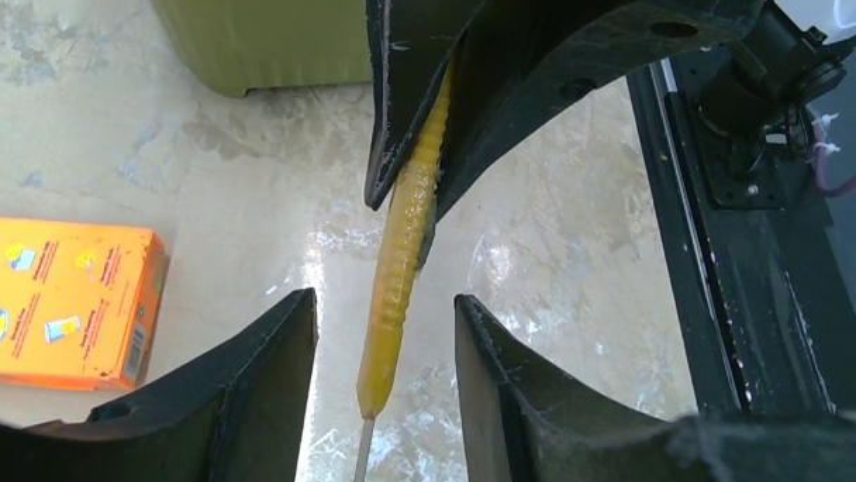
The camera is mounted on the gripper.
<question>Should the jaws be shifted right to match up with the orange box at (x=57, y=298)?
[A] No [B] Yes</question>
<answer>A</answer>
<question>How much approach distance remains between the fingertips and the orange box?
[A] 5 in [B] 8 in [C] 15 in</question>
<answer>A</answer>
